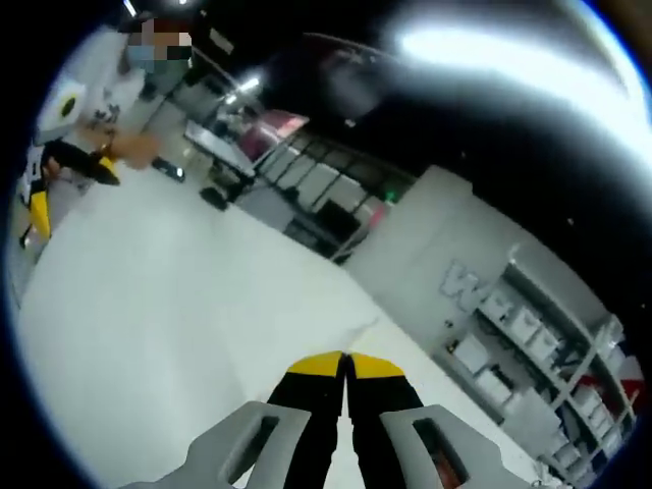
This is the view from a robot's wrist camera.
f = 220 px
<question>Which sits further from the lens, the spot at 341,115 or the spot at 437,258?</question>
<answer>spot at 437,258</answer>
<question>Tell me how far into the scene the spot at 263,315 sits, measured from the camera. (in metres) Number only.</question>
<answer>0.32</answer>
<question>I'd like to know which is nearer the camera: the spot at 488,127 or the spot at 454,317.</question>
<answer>spot at 488,127</answer>
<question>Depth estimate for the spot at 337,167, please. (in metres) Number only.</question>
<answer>4.20</answer>
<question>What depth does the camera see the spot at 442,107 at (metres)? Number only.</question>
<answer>1.95</answer>
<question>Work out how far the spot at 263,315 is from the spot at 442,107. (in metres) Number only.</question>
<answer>2.82</answer>
